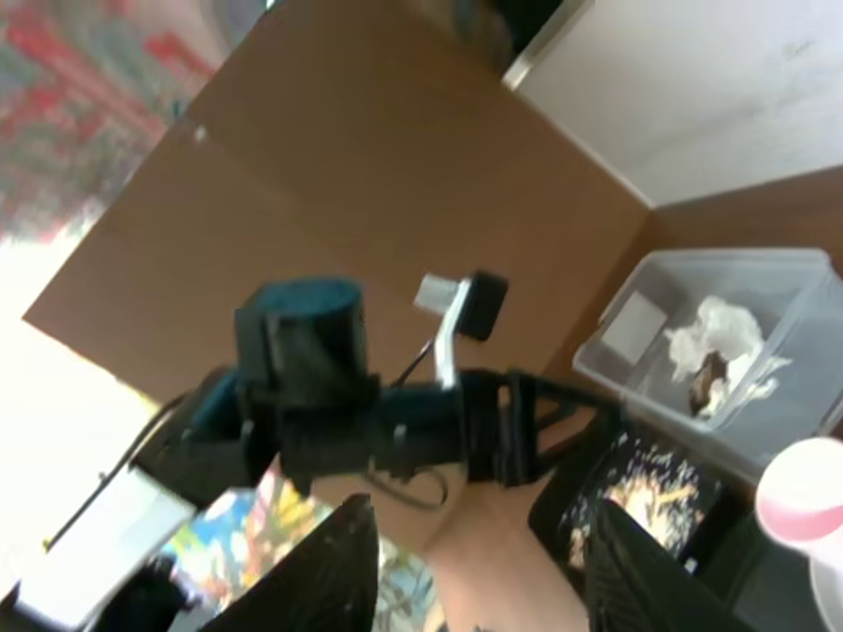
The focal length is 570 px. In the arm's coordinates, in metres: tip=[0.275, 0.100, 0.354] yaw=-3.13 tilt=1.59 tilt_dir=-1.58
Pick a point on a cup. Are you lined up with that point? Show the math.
Cup: at (831, 511)
Going straight down, the gripper lands: below the picture
Error right in the picture ≈ -0.006 m
Error up in the picture ≈ 0.213 m
Picture right, in the arm's axes = (cos(yaw), sin(yaw)) = (cos(-3.13), sin(-3.13)) = (-1.000, -0.012)
Picture up, in the arm's axes = (-sin(yaw), cos(yaw)) = (0.012, -1.000)
Move = error right × picture right + error up × picture up = -0.006 × (-1.000, -0.012) + 0.213 × (0.012, -1.000) = (0.009, -0.213) m
Goal = tip + move = (0.275, 0.100) + (0.009, -0.213) = (0.284, -0.113) m
Length of the move = √(0.009² + (-0.213)²) = 0.213 m
Lined up (within 0.02 m)? 0.213 ≥ 0.02, so no
